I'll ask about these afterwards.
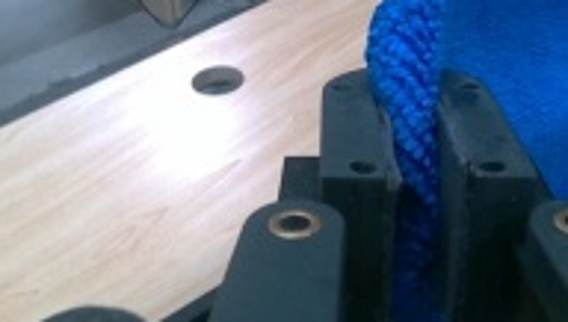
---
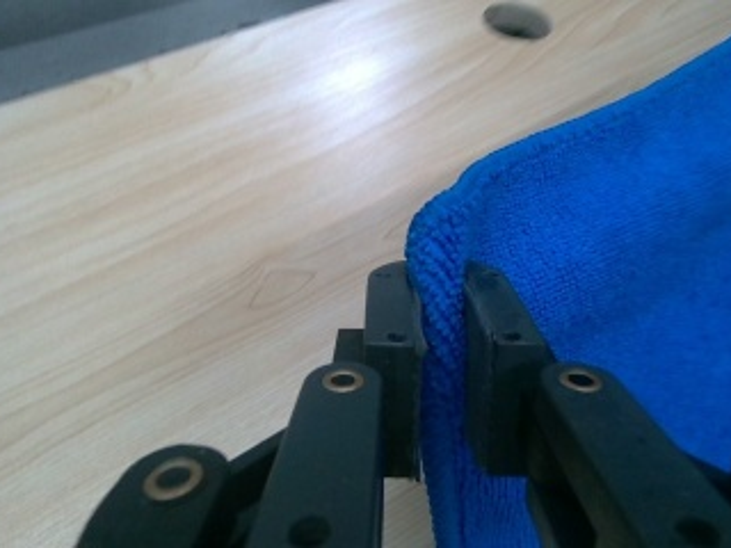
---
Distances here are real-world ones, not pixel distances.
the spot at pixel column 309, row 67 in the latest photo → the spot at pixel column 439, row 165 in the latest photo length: 4.3 in
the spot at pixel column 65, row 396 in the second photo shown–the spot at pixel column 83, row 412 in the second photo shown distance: 0.4 in
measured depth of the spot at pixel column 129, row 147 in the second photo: 10.3 in
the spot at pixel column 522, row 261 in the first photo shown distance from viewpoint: 2.8 in
